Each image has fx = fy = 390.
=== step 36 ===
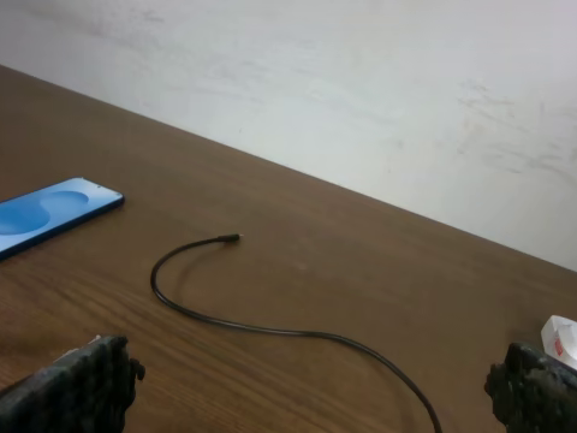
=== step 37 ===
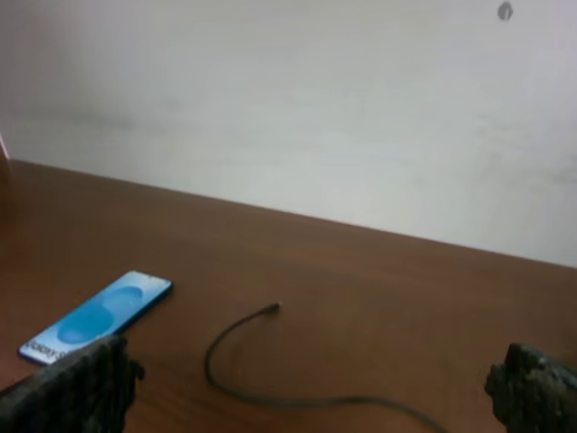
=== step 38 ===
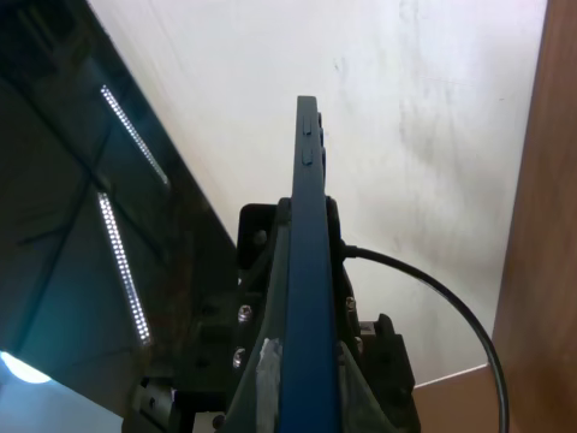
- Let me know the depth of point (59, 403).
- 33.5 inches.
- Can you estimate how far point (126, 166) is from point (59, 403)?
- 58.4 inches.
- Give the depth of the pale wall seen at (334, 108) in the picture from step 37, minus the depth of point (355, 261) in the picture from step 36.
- 5.7 inches.
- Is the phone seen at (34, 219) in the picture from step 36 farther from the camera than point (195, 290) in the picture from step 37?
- No.
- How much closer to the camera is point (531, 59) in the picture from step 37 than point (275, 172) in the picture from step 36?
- 7.1 inches.
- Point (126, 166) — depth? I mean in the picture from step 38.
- 83.8 inches.
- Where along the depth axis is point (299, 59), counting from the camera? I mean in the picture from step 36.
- 23.4 inches.
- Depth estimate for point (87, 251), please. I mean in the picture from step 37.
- 23.9 inches.
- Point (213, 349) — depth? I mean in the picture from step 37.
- 16.7 inches.
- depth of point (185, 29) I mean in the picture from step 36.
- 25.7 inches.
